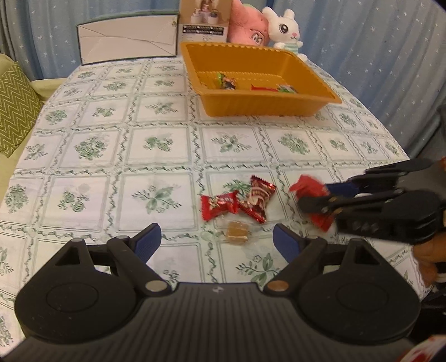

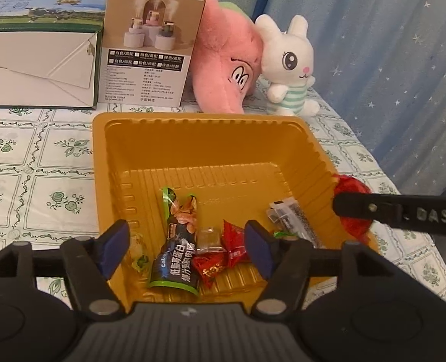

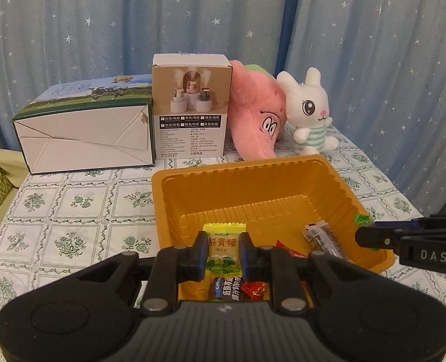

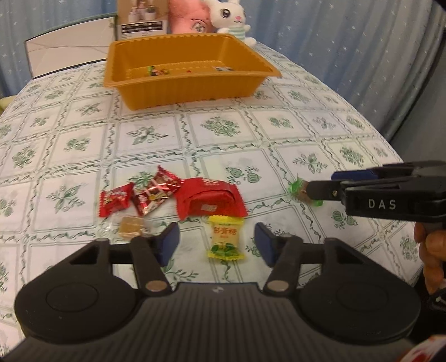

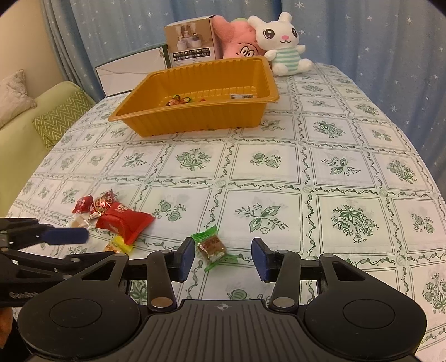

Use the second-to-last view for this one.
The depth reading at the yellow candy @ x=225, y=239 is 17.0 cm.
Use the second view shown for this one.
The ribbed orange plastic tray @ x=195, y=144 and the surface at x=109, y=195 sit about 14.0 cm from each other.
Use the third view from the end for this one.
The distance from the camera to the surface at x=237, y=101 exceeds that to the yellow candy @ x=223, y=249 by 27.7 cm.
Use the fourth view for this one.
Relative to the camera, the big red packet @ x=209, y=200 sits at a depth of 17.9 cm.
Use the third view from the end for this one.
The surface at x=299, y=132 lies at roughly 44.0 cm from the camera.
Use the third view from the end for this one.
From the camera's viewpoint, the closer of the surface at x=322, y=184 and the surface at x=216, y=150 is the surface at x=322, y=184.
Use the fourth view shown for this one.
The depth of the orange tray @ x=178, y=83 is 26.5 cm.
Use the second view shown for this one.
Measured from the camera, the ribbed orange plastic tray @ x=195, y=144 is 33.1 cm away.
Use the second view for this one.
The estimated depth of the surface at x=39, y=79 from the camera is 31.2 cm.
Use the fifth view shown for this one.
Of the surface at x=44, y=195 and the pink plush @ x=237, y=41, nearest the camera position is the surface at x=44, y=195.
